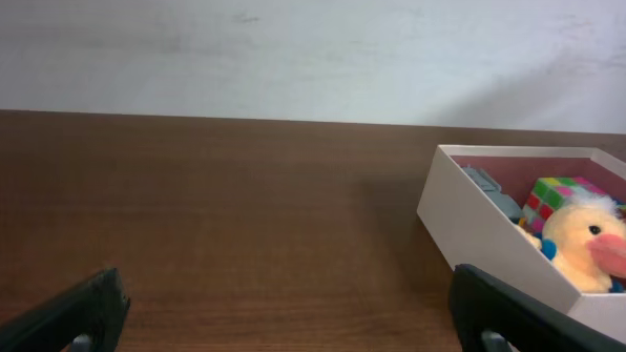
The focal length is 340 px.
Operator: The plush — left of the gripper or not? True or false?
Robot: False.
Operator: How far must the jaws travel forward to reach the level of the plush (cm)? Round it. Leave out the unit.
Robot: 13
